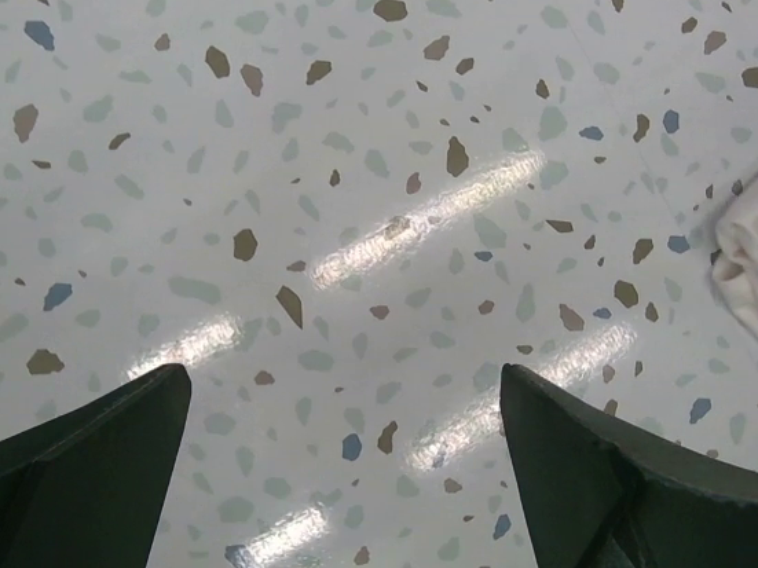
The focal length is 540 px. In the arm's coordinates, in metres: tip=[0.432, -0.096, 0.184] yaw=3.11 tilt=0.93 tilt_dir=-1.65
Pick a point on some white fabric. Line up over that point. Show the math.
White fabric: at (755, 295)
Going straight down, the gripper lands at: (335, 351)
Error right in the image ≈ 0.276 m
Error up in the image ≈ 0.036 m
Image right, in the arm's axes = (cos(yaw), sin(yaw)) = (cos(3.11), sin(3.11)) = (-1.000, 0.032)
Image up, in the arm's axes = (-sin(yaw), cos(yaw)) = (-0.032, -1.000)
Move = error right * image right + error up * image up = 0.276 * (-1.000, 0.032) + 0.036 * (-0.032, -1.000) = (-0.277, -0.027) m
Target = tip + move = (0.432, -0.096) + (-0.277, -0.027) = (0.155, -0.123) m
Distance to move = sqrt((-0.277)^2 + (-0.027)^2) = 0.278 m
Lined up to begin with (within 0.02 m)? 0.278 >= 0.02, so no
